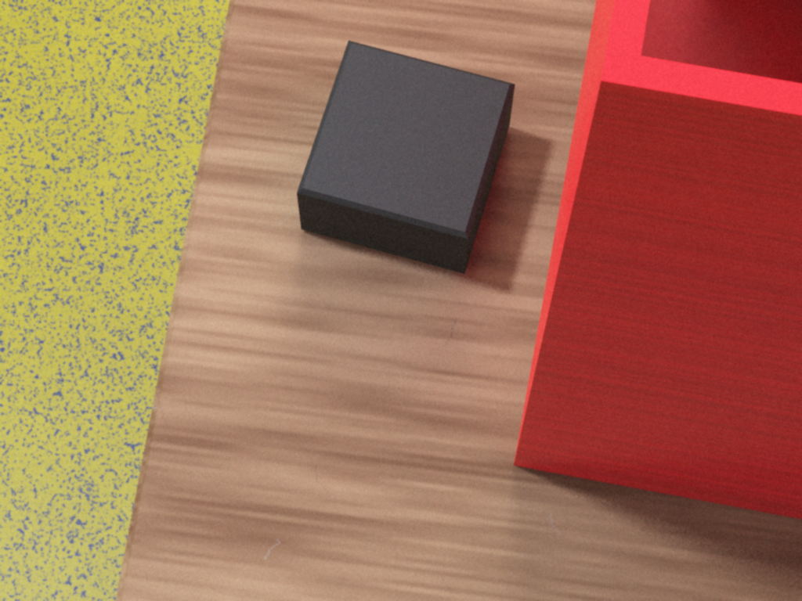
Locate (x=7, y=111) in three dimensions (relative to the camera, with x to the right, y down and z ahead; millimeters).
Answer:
(-328, -158, 1553)

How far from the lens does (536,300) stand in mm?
501

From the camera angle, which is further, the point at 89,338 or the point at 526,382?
the point at 89,338

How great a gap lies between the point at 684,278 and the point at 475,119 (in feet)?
0.508

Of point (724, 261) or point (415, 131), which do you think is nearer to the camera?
point (724, 261)

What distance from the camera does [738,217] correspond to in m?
0.315

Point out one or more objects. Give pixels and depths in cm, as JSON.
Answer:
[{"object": "block", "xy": [405, 156], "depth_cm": 48.6}]

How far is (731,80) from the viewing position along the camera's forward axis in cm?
27.9

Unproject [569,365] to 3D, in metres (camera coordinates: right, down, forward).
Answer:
(0.036, 0.014, 0.403)

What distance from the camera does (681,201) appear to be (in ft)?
1.029

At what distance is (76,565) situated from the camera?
1.421 meters

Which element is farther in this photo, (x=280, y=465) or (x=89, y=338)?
(x=89, y=338)

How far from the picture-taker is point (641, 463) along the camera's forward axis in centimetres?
46.2

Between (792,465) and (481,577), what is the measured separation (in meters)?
0.086

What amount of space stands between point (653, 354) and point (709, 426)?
0.045 m

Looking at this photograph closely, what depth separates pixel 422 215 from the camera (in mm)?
480

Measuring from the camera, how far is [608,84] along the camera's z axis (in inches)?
11.02

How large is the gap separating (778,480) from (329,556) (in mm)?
115
